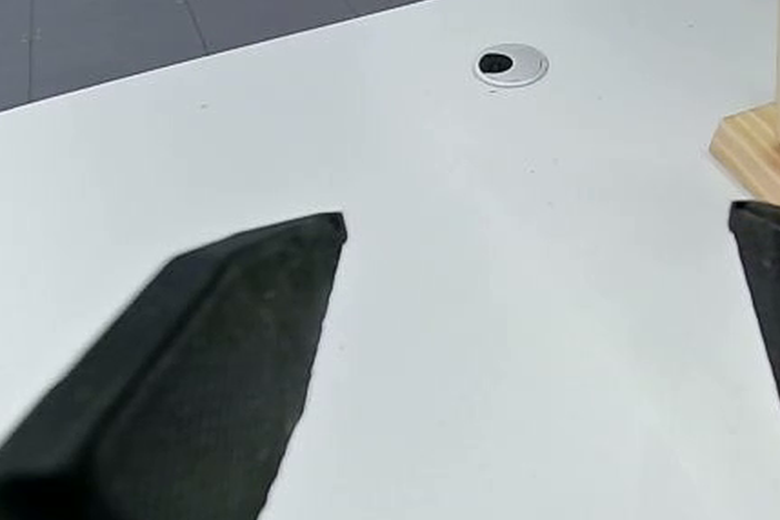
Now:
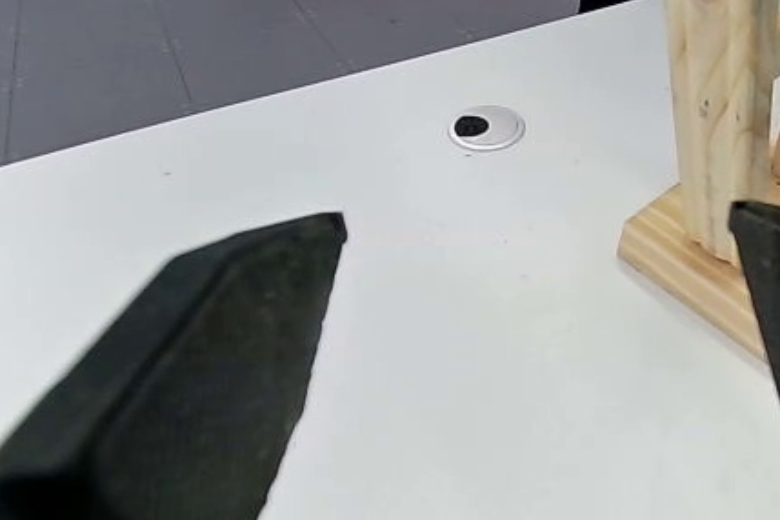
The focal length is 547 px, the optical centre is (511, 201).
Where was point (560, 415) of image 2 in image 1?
[585, 332]
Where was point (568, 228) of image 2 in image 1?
[591, 162]
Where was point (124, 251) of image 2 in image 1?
[163, 180]
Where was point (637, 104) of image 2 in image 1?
[661, 43]
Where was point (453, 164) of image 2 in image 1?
[477, 101]
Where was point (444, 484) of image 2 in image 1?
[476, 390]
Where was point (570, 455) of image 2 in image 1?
[593, 367]
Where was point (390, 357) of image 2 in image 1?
[421, 278]
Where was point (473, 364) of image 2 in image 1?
[501, 286]
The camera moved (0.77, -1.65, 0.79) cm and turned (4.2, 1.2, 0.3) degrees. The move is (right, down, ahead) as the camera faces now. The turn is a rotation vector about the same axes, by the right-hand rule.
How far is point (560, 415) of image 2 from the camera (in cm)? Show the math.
Same point in image 1: (585, 332)
Lens distortion: small
Without the rotation = (585, 332) rotated by (-4.2, -1.2, -0.3) degrees = (576, 374)
Parallax in y = 374 − 415 = -41 px
Pixels from centre = 374 − 201 = 173 px
Depth = (focal length × move down − pixels from centre × move ahead) ÷ parallax = (547 × (-1.65) − 173 × 0.79) ÷ (-41) = (-902.55 − 136.67) ÷ (-41) = -1039.22 ÷ (-41) = 25.3 cm
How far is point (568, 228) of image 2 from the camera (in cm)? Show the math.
Same point in image 1: (591, 162)
Lens distortion: small
Without the rotation = (591, 162) rotated by (-4.2, -1.2, -0.3) degrees = (579, 202)
Parallax in y = 202 − 228 = -26 px
Pixels from centre = 202 − 201 = 1 px
Depth = (focal length × move down − pixels from centre × move ahead) ÷ parallax = (547 × (-1.65) − 1 × 0.79) ÷ (-26) = (-902.55 − 0.79) ÷ (-26) = -903.34 ÷ (-26) = 34.7 cm
